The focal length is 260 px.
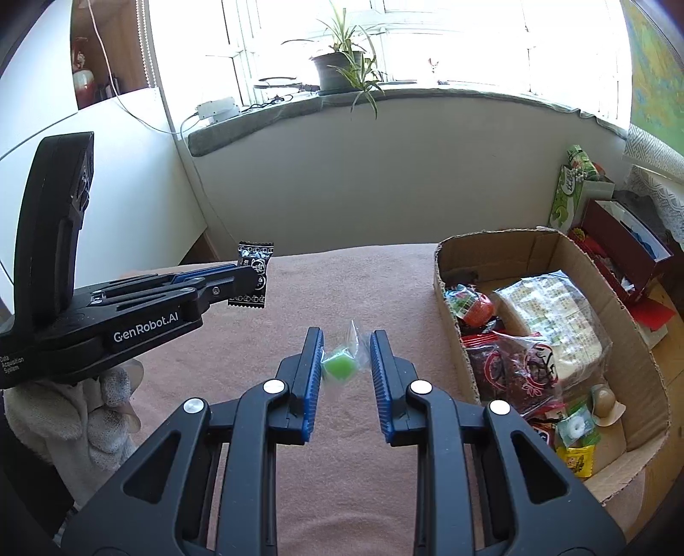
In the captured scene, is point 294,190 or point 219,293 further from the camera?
point 294,190

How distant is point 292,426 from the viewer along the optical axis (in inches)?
2.53

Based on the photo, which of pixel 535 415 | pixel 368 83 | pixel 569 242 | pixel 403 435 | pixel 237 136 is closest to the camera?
pixel 403 435

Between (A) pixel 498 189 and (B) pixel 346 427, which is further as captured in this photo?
(A) pixel 498 189

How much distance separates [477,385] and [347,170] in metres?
0.612

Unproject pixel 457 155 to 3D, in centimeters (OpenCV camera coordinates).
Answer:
(30.2, -30.6, 61.0)

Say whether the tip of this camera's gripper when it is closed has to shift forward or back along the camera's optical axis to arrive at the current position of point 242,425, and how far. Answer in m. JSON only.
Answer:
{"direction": "back", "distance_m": 0.072}

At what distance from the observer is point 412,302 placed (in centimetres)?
26.9

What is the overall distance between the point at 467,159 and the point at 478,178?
0.222 ft

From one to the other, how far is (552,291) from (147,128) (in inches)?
34.64

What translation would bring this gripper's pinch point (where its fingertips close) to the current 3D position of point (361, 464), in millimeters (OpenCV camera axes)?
(12, 105, 25)

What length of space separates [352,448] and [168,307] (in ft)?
0.527

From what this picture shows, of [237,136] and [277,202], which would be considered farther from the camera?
[277,202]

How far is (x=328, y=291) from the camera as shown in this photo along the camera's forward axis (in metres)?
0.302

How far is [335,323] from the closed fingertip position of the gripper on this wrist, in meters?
0.137

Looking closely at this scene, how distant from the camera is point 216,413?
66mm

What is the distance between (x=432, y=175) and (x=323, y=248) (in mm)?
393

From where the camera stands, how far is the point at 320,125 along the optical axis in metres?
0.585

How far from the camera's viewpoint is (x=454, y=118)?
54.8cm

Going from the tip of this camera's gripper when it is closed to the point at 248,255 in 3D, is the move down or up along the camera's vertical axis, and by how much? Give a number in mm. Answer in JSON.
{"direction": "up", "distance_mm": 48}

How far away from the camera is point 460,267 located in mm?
259

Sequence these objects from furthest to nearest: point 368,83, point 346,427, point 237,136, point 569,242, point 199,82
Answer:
1. point 199,82
2. point 237,136
3. point 368,83
4. point 569,242
5. point 346,427

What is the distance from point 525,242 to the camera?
0.782 feet

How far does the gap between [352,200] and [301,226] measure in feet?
0.567

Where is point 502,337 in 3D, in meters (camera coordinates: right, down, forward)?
(0.117, 0.049, 0.166)

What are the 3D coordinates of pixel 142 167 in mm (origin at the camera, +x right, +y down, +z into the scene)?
(-521, -266, 497)

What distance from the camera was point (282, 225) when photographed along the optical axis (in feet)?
2.527
